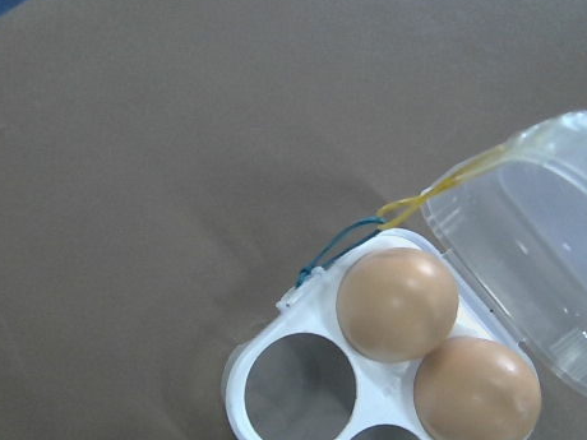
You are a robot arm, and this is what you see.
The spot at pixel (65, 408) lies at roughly 22.5 centimeters from the camera.
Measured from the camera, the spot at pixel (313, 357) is 24.2 centimeters away.
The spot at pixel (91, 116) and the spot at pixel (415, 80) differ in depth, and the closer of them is the spot at pixel (91, 116).
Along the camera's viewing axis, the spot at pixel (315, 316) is 21.9 centimeters out.
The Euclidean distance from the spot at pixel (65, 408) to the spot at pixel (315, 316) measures 9.9 centimeters.
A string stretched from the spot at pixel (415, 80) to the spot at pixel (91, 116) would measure 14.8 centimeters.
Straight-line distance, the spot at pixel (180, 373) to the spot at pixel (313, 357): 5.3 centimeters.
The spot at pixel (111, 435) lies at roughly 22.7 centimeters from the camera.
